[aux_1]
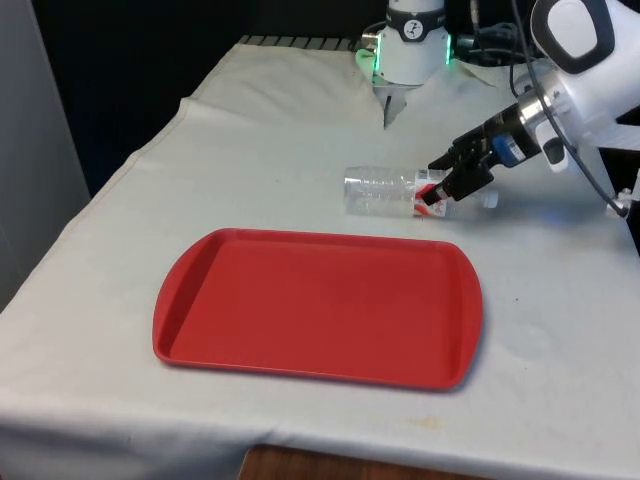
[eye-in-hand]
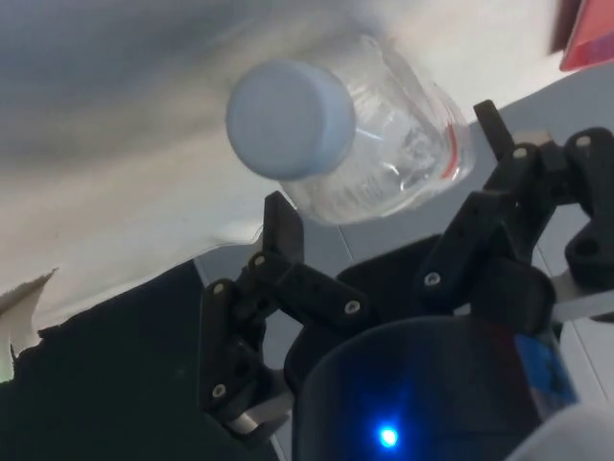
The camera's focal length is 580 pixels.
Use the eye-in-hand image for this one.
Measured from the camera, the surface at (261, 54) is 193 mm away.
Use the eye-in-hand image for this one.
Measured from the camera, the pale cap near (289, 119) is 152 mm away.
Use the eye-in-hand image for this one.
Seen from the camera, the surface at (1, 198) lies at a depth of 223 mm.
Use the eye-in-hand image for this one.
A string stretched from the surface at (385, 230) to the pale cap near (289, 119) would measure 1170 mm.
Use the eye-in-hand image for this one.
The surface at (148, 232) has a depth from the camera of 458 mm.
